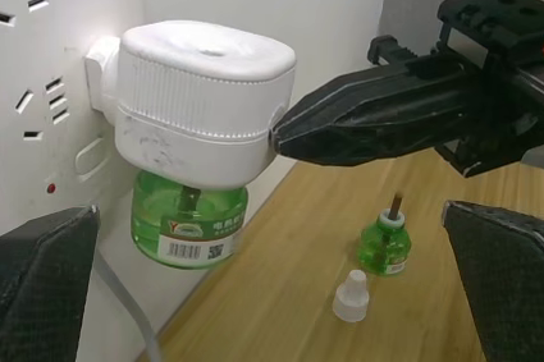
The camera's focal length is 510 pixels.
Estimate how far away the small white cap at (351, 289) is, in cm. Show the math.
Real size ≈ 3.9 cm
Edges: (351, 271), (351, 321)
Size in the image = 321 - 271 = 50 px
Depth = focal length × real size / size in the image = 510 × 3.9 / 50 = 39.8 cm
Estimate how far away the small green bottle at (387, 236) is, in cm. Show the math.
Real size ≈ 3.8 cm
Edges: (360, 243), (406, 232)
Size in the image = √((406 - 360)² + (243 - 232)²) = 47 px
Depth = focal length × real size / size in the image = 510 × 3.8 / 47 = 41.2 cm
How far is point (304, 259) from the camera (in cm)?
43.0
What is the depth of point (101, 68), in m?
0.195
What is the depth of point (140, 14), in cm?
22.7
